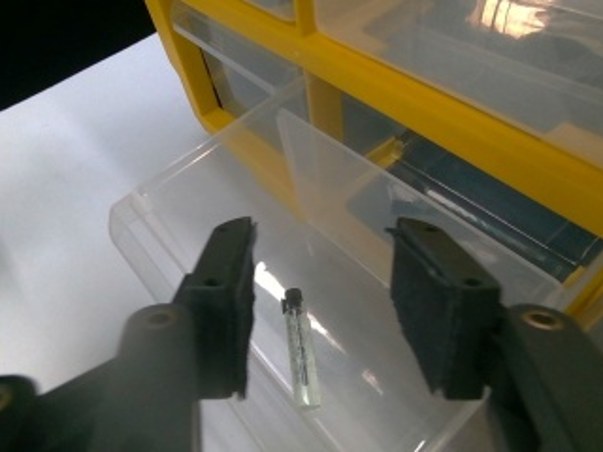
### At which pixel can you see the vial, and how far away, in centimeters?
(300, 349), 17.2 cm

### Along the viewing direction, how far away is the spot at (260, 132)?
About 16.4 cm from the camera.

### camera to the spot at (328, 57) distance pls
14.7 cm, roughly.

